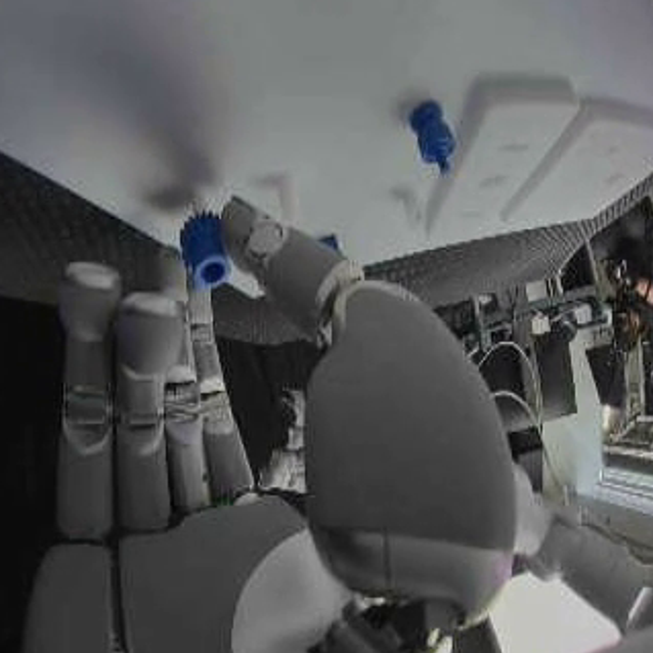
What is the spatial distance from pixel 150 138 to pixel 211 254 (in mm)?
43

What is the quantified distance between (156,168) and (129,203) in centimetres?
2.5

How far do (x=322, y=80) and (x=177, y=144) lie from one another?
54mm

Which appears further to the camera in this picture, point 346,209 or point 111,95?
point 346,209

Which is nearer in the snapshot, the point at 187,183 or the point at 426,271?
the point at 187,183

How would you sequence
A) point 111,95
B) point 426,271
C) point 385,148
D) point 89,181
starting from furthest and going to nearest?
1. point 426,271
2. point 385,148
3. point 89,181
4. point 111,95

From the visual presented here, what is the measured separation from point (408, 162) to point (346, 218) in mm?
51

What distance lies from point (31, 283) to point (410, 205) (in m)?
0.253

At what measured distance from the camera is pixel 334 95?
8.4 centimetres

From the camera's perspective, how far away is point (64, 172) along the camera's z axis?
0.065 m

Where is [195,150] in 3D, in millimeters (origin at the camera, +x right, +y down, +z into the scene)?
(-46, -54, 87)

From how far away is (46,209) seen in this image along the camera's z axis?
0.250 ft

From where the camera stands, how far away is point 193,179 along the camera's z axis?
101 mm

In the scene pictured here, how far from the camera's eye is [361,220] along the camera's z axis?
176mm

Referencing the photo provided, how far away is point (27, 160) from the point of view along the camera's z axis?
51mm

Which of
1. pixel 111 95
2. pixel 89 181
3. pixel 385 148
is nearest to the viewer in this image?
pixel 111 95

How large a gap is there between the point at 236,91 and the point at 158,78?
0.024 meters

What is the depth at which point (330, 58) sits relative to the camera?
0.070 m

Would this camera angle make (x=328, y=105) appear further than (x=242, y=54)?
Yes

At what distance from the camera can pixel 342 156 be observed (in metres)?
0.115

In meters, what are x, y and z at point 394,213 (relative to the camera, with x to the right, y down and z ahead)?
(0.045, -0.058, 0.175)

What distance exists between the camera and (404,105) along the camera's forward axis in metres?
0.093

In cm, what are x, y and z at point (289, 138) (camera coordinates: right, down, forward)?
(-1.2, -5.8, 9.7)
